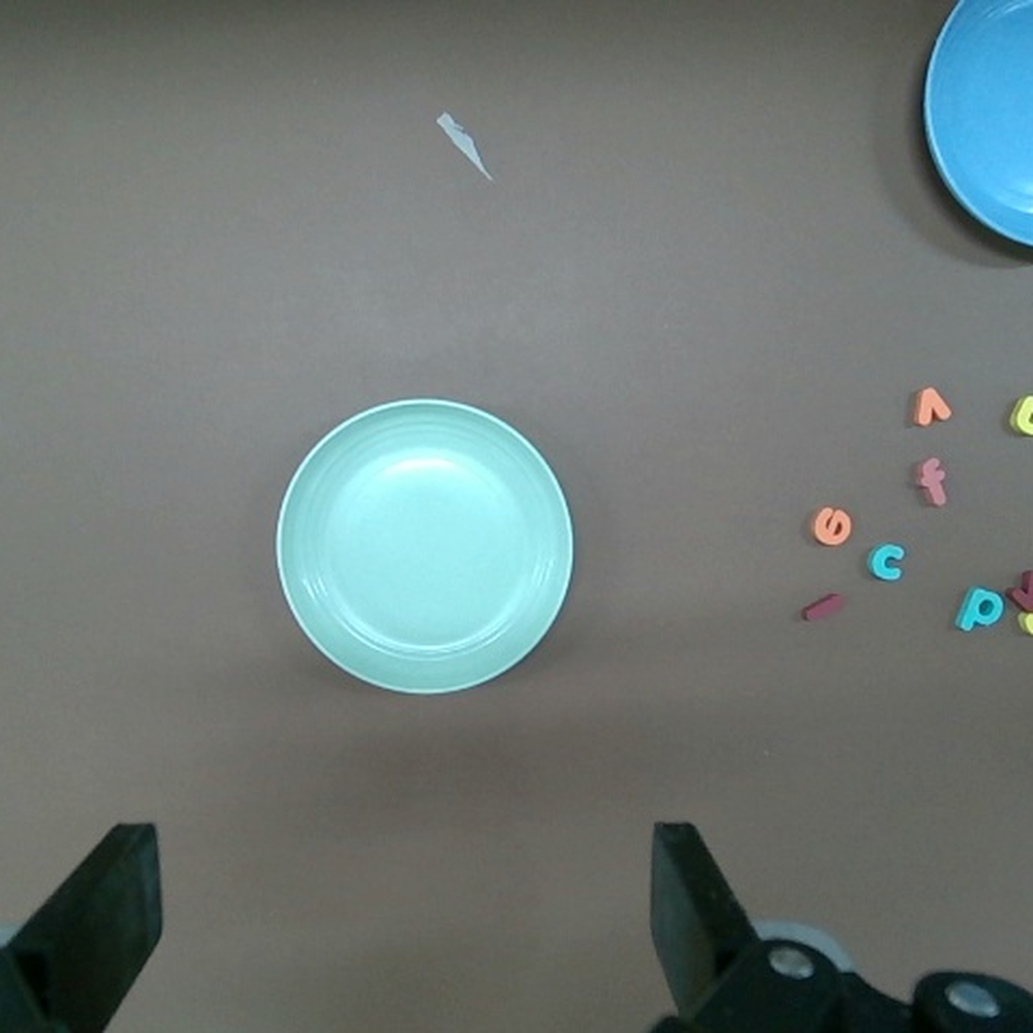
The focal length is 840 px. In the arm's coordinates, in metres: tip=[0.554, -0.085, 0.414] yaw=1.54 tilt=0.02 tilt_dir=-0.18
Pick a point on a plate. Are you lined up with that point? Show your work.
Plate: at (422, 526)
Going straight down, the gripper lands at: (448, 551)
Error right in the image: about -0.017 m
Error up in the image: about 0.018 m
Image right, in the arm's axes = (cos(yaw), sin(yaw)) = (cos(1.54), sin(1.54)) = (0.031, 1.000)
Image up, in the arm's axes = (-sin(yaw), cos(yaw)) = (-1.000, 0.031)
Move = error right * image right + error up * image up = -0.017 * (0.031, 1.000) + 0.018 * (-1.000, 0.031) = (-0.019, -0.016) m
New position = tip + move = (0.554, -0.085) + (-0.019, -0.016) = (0.535, -0.101) m
Distance to move = sqrt((-0.019)^2 + (-0.016)^2) = 0.025 m
Lined up (within 0.02 m)? 0.025 >= 0.02, so no
